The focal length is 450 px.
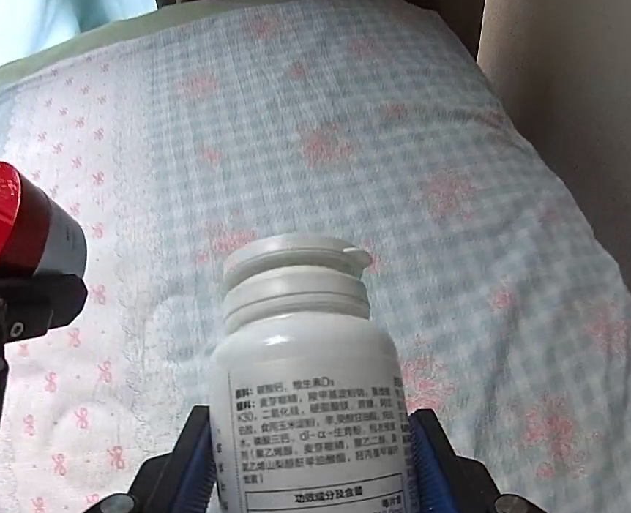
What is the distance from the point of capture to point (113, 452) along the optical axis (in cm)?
25.4

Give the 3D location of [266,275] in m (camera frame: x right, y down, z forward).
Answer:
(-0.012, 0.005, 0.108)

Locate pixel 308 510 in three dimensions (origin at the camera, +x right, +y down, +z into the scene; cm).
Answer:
(-0.1, 5.0, 7.8)

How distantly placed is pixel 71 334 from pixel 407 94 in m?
0.362

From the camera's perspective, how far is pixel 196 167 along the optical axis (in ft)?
1.209

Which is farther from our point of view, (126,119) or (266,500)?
(126,119)

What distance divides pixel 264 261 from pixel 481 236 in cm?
25.4

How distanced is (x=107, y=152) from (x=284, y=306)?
0.359m

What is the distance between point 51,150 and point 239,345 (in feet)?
1.361

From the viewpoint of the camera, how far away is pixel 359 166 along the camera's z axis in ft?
1.181

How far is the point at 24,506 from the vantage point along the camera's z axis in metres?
0.232

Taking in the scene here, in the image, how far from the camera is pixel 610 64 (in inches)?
15.82

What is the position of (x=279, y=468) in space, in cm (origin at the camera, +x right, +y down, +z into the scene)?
(-0.7, 4.2, 8.3)

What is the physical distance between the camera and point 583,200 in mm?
515

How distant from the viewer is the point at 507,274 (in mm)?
304

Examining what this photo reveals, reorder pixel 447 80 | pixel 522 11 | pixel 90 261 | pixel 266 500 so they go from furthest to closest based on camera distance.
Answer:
1. pixel 522 11
2. pixel 447 80
3. pixel 90 261
4. pixel 266 500

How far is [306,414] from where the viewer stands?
8.7 centimetres

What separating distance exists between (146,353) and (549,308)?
0.286m

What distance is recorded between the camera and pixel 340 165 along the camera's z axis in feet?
1.186

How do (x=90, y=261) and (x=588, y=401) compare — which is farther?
(x=90, y=261)

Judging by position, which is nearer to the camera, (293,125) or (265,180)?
(265,180)

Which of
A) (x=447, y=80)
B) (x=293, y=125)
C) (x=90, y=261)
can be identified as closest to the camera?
(x=90, y=261)

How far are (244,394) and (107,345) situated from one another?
0.242 meters
